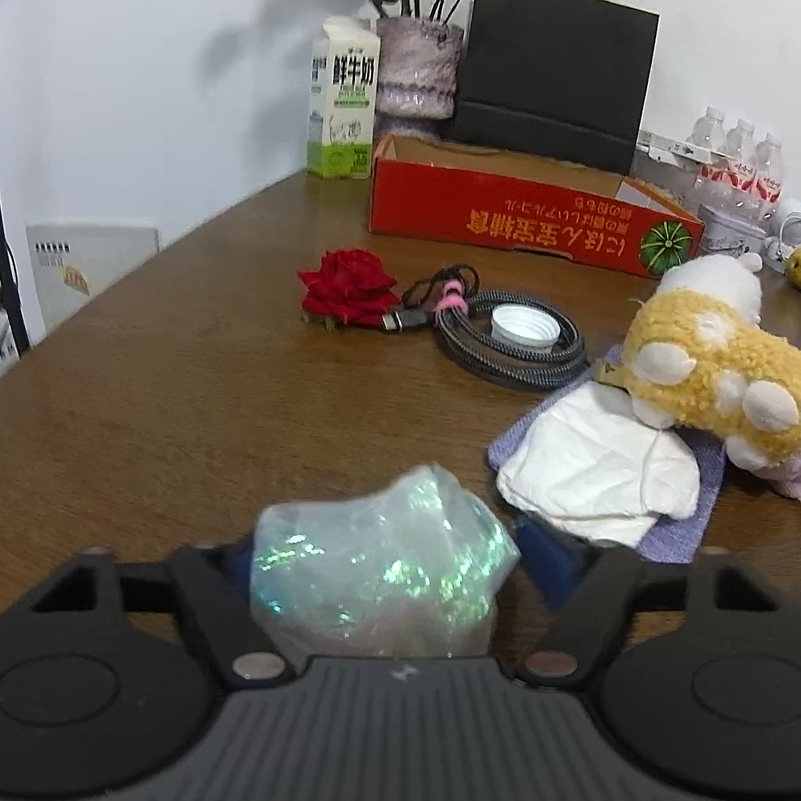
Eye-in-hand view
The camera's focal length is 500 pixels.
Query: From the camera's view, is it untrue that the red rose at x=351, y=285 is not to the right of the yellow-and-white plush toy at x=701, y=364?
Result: no
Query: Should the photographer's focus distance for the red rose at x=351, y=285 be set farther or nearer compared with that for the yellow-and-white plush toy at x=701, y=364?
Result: farther
